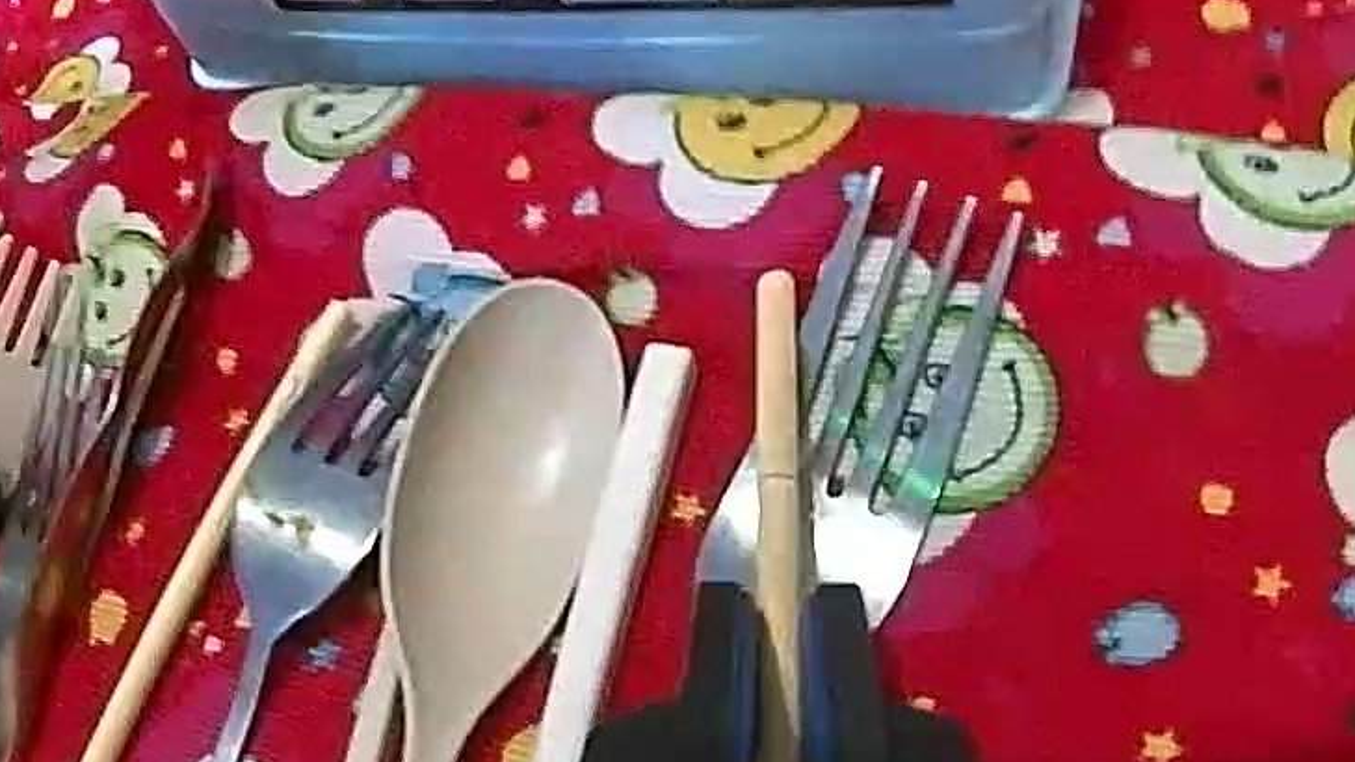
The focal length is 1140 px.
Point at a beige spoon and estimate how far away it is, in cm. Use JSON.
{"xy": [500, 471], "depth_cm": 14.5}
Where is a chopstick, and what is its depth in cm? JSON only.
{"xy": [779, 547], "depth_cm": 12.7}
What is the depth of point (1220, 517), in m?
0.126
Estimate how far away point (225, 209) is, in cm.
18.2
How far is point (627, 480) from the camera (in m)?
0.144
